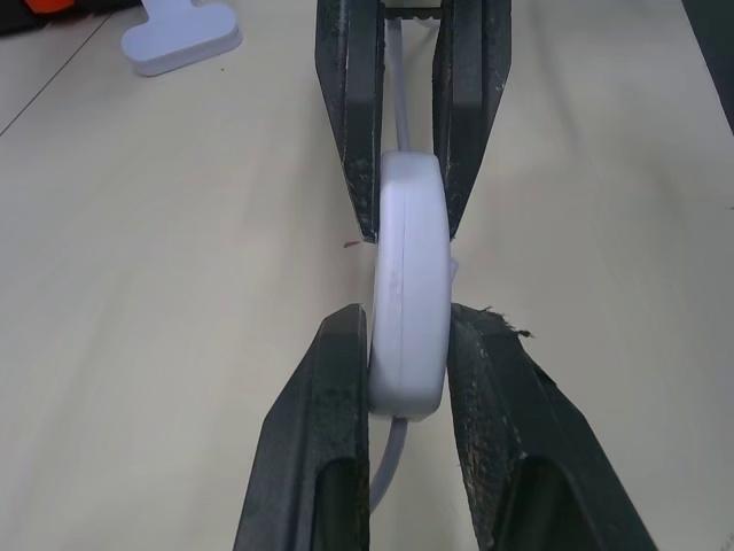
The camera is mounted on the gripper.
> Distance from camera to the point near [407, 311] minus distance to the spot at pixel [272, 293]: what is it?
-10.3 cm
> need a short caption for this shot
Two black grippers hold a white plastic object with a cord over a pale surface.
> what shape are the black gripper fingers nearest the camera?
Long and tapered toward the tips
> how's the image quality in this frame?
It's evenly lit but a bit soft and hazy, with some graininess.
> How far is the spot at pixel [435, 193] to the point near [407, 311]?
2.6 cm
